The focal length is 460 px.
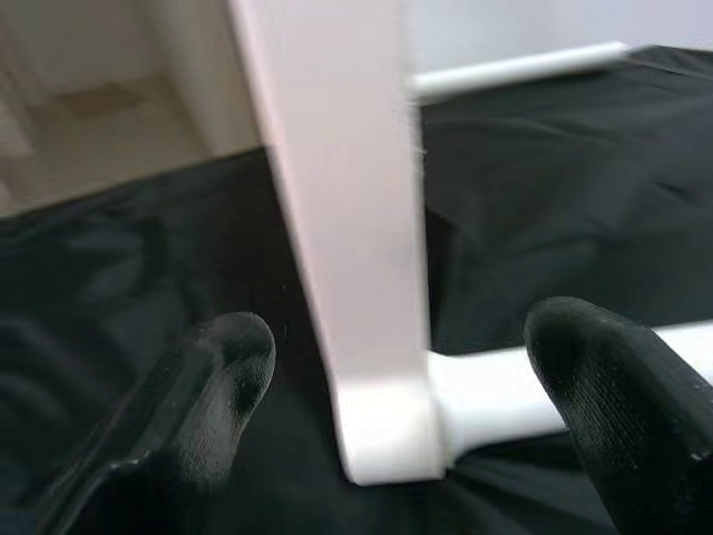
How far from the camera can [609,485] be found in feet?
0.245

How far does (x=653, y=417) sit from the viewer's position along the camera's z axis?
0.209 ft

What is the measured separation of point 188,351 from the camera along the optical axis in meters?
0.077

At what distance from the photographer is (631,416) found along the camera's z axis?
0.225ft

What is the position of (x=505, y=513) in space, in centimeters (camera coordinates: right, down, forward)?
(5.6, 9.7, 17.8)

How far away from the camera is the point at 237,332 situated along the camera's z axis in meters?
0.087

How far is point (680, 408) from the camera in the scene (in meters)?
0.061

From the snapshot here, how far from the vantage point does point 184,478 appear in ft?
0.213

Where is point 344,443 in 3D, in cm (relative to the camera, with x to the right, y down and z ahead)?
(-0.8, 7.5, 19.3)

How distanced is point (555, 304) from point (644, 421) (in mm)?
33

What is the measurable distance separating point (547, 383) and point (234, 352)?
0.064 m

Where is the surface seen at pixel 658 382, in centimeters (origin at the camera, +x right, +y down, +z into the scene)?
(4.3, 1.7, 6.5)

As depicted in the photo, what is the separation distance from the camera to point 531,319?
10.0 cm

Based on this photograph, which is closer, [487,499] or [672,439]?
[672,439]

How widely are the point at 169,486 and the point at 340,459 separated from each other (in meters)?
0.146

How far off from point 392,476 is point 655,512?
137mm

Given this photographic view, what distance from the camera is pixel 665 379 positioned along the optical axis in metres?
0.065

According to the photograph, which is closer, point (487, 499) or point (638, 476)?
point (638, 476)

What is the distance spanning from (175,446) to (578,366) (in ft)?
0.225

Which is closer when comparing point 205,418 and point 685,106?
point 205,418

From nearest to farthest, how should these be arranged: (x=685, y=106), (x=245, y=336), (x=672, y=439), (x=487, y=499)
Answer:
(x=672, y=439), (x=245, y=336), (x=487, y=499), (x=685, y=106)

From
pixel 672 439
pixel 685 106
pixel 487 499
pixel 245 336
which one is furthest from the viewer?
pixel 685 106

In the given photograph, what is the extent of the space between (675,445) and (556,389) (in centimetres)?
3.1
